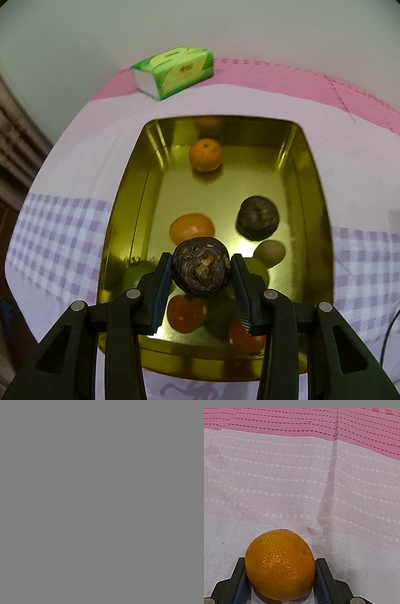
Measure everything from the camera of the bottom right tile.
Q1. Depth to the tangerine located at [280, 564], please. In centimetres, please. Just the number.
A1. 9.5

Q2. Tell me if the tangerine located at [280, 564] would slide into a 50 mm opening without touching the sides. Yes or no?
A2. yes

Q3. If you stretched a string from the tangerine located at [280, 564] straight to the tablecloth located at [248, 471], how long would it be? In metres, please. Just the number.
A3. 0.114

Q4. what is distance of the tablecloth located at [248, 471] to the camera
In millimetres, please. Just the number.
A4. 186

